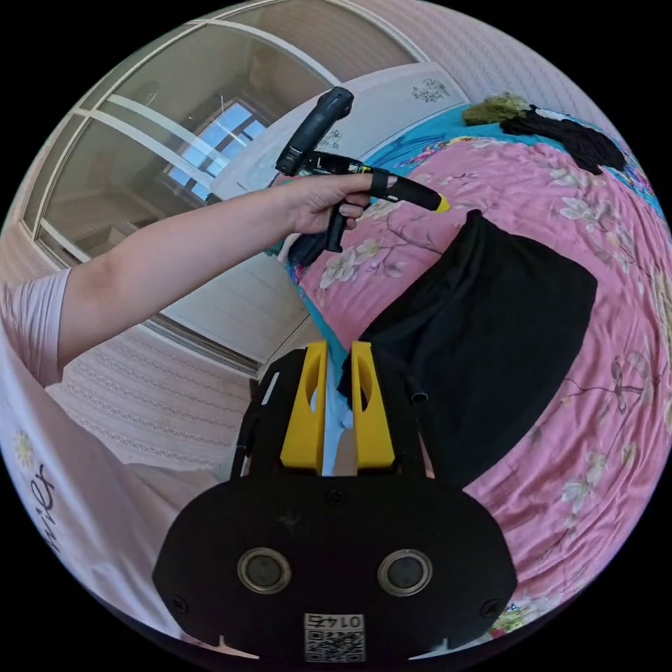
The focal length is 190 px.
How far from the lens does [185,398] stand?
0.898 meters

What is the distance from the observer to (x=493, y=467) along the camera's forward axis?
0.428 ft

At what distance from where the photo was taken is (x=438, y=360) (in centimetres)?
20.6

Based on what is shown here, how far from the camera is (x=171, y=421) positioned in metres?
0.745

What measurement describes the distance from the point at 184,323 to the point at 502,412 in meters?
1.497

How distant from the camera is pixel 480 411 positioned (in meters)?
0.156

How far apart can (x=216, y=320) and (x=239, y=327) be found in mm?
165

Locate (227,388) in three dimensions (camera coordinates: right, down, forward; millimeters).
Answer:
(-753, 313, 1203)

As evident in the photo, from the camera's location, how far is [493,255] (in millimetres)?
188

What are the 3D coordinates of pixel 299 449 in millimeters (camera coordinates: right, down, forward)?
(-13, 37, 61)

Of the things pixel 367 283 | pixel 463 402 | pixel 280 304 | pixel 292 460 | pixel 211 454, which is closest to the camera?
pixel 292 460

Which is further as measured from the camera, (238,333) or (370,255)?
(238,333)

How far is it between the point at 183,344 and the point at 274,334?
0.655 m

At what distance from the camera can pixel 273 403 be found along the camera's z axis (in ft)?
0.254

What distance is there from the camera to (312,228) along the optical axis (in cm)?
22.1

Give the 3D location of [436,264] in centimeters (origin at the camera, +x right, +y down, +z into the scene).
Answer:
(14.4, -11.2, 25.0)

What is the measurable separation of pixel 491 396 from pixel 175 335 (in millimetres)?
1527

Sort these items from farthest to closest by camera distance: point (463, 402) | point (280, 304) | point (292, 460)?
1. point (280, 304)
2. point (463, 402)
3. point (292, 460)

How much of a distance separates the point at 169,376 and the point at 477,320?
1359 mm

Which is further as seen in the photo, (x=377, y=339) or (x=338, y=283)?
(x=338, y=283)

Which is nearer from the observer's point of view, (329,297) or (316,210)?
(316,210)

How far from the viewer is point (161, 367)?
870 mm

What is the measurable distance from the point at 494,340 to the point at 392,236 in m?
0.279
